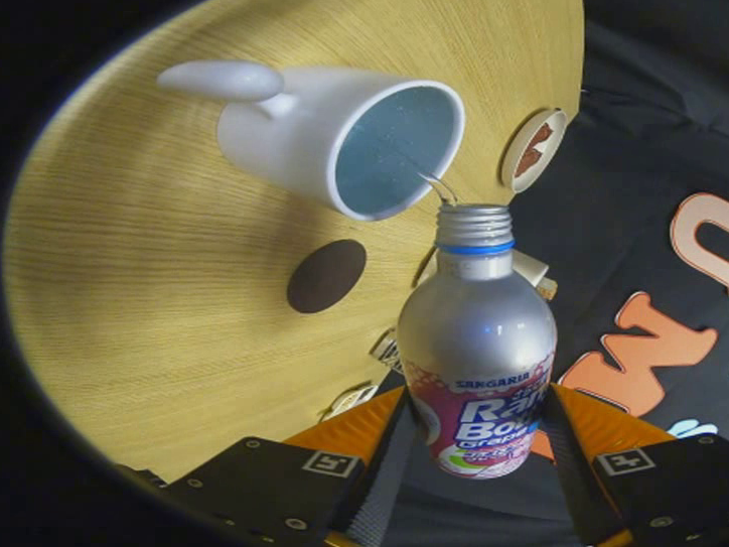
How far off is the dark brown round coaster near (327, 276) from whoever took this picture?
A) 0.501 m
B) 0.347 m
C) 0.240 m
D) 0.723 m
B
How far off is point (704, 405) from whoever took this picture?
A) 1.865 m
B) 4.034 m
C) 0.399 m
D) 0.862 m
C
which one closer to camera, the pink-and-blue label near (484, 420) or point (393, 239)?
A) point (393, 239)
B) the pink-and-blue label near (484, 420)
B
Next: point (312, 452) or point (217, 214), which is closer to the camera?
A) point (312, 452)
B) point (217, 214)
A
